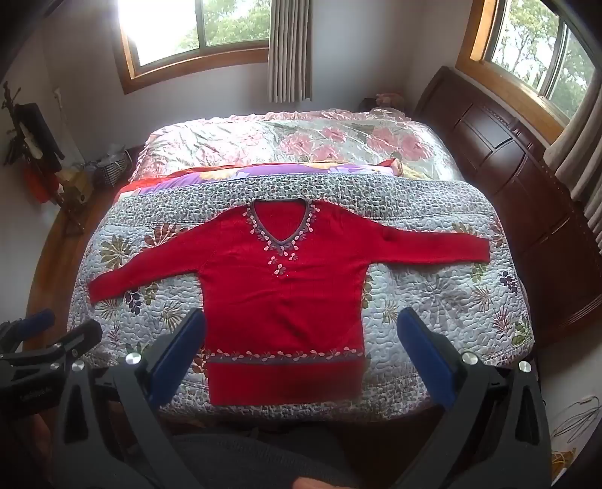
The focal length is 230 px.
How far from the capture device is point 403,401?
474mm

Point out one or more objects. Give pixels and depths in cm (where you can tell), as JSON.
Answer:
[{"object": "dark wooden headboard", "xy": [527, 181]}, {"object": "pink floral quilt", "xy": [294, 139], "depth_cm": 127.8}]

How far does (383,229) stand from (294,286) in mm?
325

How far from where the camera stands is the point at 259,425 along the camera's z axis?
47.3 cm

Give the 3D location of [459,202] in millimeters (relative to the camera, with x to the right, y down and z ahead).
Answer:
(556, -154, 669)

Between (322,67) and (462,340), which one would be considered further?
(322,67)

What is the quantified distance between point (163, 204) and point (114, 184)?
1924 mm

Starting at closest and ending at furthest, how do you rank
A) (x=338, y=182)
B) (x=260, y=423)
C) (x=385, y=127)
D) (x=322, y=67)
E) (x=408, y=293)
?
(x=260, y=423), (x=408, y=293), (x=338, y=182), (x=385, y=127), (x=322, y=67)

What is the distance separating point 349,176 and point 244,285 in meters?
0.474

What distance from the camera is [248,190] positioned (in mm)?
719

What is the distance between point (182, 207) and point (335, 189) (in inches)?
20.29

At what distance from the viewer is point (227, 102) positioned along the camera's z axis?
67.50 inches

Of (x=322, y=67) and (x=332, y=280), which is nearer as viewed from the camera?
(x=332, y=280)

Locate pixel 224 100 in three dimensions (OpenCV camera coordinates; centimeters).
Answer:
(-70.4, -131.8, 168.9)

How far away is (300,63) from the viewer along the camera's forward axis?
1.404 meters

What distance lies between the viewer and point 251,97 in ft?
5.614

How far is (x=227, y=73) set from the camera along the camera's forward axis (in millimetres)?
1476

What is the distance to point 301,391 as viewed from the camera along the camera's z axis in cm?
47.7
